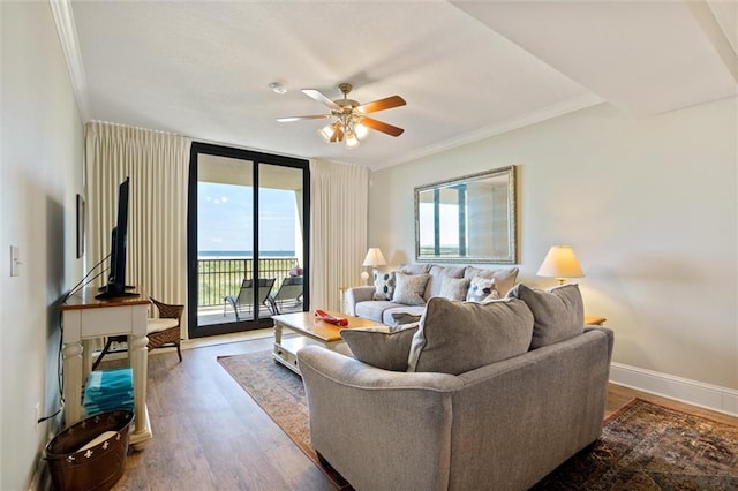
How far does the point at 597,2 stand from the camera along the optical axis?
1.68 m

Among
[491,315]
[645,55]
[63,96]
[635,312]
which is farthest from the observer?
[635,312]

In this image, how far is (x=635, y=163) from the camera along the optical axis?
10.2 ft

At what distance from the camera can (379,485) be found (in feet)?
4.87

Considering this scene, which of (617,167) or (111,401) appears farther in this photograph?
(617,167)

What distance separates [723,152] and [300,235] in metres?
4.83

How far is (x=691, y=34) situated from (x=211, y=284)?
17.6ft

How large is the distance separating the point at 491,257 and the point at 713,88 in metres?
2.32

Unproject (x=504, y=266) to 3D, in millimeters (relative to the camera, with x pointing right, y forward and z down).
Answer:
(1540, 4113, 242)

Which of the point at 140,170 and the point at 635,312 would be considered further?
the point at 140,170

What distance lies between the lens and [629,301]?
3.14 m

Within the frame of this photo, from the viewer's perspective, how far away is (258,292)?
5293 millimetres

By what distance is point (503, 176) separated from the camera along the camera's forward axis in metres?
4.10

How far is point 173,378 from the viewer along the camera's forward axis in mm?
3254

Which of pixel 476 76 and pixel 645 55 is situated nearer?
pixel 645 55

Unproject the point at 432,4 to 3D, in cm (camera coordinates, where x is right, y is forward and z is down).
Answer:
(37, 209, -139)

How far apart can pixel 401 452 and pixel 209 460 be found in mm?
1262

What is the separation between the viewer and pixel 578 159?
348cm

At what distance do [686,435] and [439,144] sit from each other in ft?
12.3

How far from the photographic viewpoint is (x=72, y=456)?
1.65 m

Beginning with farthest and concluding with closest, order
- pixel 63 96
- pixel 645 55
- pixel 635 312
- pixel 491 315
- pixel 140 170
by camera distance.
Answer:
1. pixel 140 170
2. pixel 635 312
3. pixel 63 96
4. pixel 645 55
5. pixel 491 315

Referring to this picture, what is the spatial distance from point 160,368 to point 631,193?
4627 mm

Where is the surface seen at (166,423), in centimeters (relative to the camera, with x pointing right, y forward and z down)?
(-135, 242, 119)
